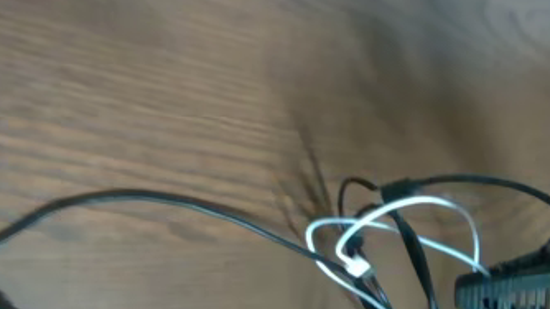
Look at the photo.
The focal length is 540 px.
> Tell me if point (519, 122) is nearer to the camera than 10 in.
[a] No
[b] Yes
a
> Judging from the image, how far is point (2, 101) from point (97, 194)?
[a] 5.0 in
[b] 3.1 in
b
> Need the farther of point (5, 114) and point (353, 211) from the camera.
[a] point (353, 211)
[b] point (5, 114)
a
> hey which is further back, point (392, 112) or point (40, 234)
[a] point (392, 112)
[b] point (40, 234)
a
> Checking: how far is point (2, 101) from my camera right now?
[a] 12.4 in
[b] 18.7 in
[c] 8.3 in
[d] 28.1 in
a
